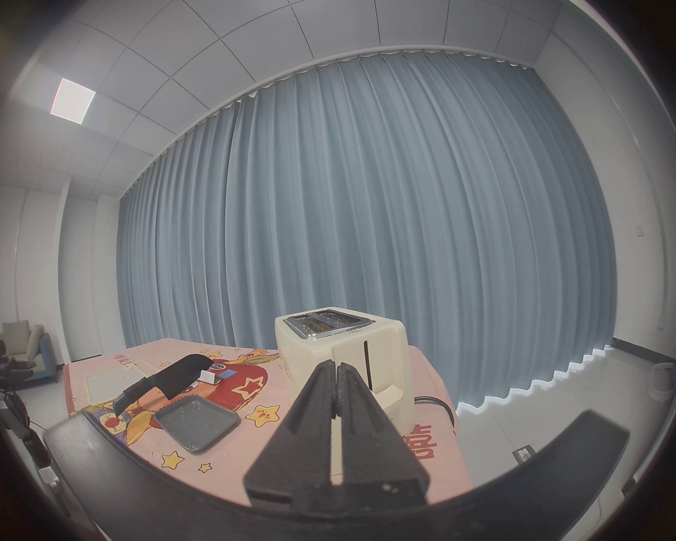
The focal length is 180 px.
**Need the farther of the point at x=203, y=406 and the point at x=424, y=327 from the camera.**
The point at x=424, y=327.

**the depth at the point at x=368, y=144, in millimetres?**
Approx. 1004 mm.

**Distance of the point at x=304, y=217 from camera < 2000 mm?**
Yep.

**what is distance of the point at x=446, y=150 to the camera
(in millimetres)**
Approx. 889 mm.

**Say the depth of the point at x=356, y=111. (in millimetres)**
Approx. 1017 mm.

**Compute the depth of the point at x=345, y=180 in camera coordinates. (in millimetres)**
Approx. 1052 mm.

